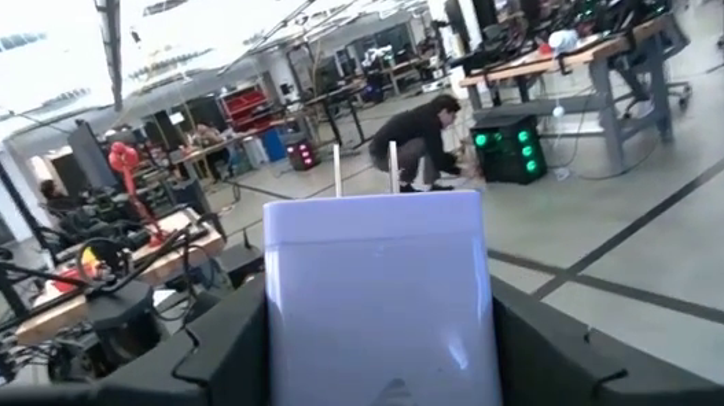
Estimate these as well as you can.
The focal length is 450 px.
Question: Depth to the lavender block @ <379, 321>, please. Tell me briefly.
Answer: Close to 0.08 metres.

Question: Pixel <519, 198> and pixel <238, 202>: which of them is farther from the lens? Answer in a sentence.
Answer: Pixel <238, 202> is further away.

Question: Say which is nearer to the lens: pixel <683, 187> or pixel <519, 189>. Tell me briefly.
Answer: Should be pixel <683, 187>.

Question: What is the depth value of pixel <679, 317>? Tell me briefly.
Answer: 1.75 metres or so.

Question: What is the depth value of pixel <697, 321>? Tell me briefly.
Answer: Around 1.70 metres.

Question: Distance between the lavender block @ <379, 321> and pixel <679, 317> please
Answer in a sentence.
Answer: The distance is about 2.09 metres.

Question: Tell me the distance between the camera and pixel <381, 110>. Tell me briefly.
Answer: 6.04 metres, roughly.

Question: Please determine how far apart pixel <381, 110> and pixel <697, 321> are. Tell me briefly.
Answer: Looks like 4.76 metres.

